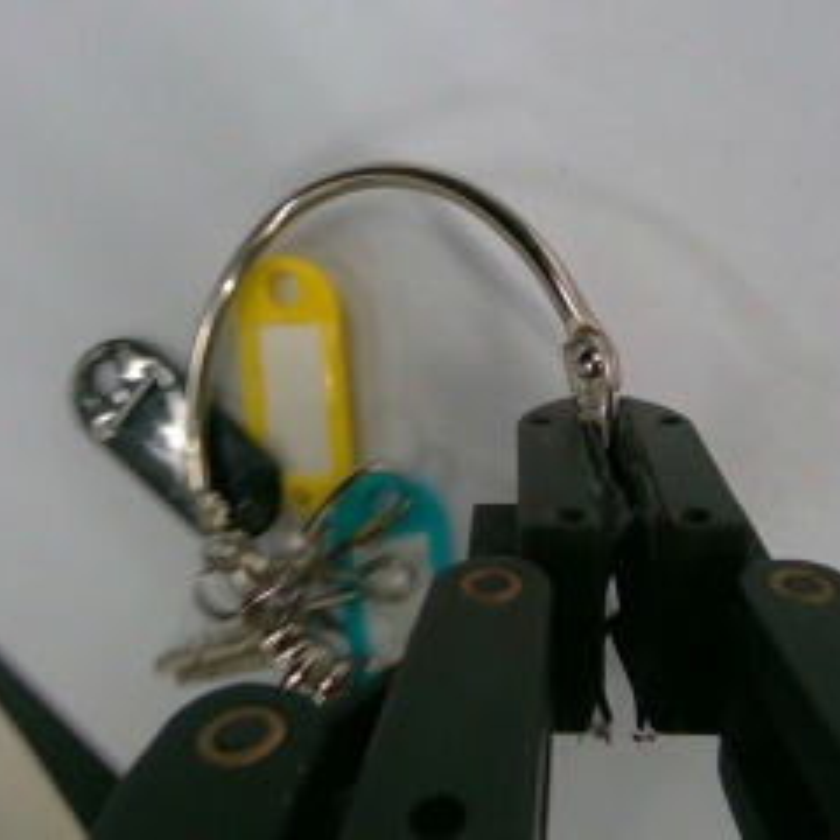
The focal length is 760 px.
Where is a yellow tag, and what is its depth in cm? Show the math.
Position in the image: (292, 323)
Edge pixels: (282, 256), (308, 510)
Size in the image = √((308 − 282)² + (510 − 256)²) = 255 px
Real size ≈ 4.8 cm
Distance = focal length × real size / size in the image = 760 × 4.8 / 255 = 14.3 cm
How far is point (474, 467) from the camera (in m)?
0.148
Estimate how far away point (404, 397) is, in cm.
14.6
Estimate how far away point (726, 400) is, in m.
0.142
